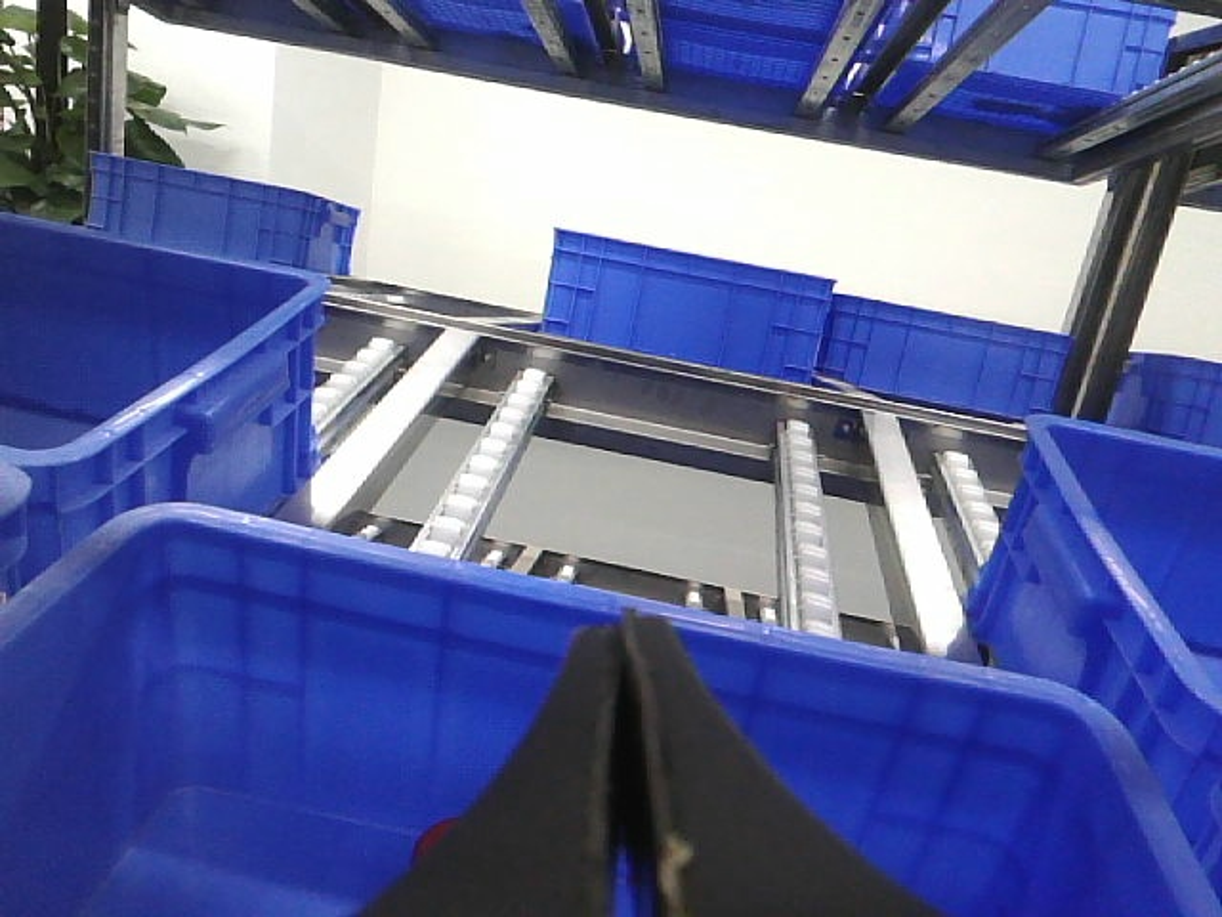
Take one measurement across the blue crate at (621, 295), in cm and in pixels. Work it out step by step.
Physical span ≈ 41.3 cm
Opposite edges: (551, 282), (821, 332)
Span in pixels = √((821 - 551)² + (332 - 282)²) = 275 px
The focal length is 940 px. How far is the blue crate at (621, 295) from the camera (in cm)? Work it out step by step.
Distance = focal length × physical span / span in pixels = 940 × 41.3 / 275 = 141.2 cm
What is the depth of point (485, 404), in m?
1.067
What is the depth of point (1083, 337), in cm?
174.2
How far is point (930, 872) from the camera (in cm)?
43.7
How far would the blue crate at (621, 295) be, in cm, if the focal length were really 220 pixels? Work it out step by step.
Distance = focal length × physical span / span in pixels = 220 × 41.3 / 275 = 33.0 cm
